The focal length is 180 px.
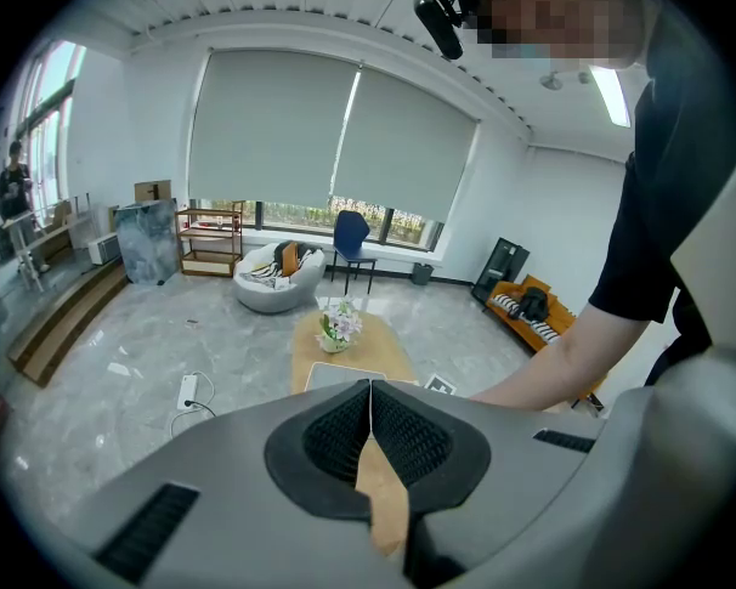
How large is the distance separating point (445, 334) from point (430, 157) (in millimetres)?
2274

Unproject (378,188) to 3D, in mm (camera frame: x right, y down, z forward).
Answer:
(131, -1352, 2147)

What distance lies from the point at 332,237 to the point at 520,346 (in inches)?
114.60

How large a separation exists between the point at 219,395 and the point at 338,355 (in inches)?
32.00

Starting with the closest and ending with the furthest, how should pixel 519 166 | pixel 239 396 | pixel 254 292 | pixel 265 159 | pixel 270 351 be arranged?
pixel 239 396, pixel 270 351, pixel 254 292, pixel 265 159, pixel 519 166

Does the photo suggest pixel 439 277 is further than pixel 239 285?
Yes

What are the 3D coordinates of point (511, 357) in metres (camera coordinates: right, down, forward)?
(1.633, 0.722, 1.711)

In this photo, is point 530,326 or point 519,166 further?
point 519,166

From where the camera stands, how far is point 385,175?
6.790ft

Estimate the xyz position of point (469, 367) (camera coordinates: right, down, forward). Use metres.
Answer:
(0.925, 0.668, 1.488)

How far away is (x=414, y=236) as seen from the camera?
283.3cm

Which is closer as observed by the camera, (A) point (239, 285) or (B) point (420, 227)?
(A) point (239, 285)

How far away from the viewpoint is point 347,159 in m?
1.866

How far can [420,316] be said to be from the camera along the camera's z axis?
201.9 cm

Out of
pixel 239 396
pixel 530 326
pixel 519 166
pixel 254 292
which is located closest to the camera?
pixel 239 396

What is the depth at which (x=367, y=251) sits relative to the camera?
2.156 m

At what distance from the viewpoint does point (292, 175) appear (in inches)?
71.24

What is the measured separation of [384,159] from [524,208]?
95.48 inches

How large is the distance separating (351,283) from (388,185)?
1362mm

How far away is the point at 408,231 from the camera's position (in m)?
2.759

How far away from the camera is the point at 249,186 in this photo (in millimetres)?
1727

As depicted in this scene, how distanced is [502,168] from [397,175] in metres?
1.816

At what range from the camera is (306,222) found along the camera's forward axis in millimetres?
2296
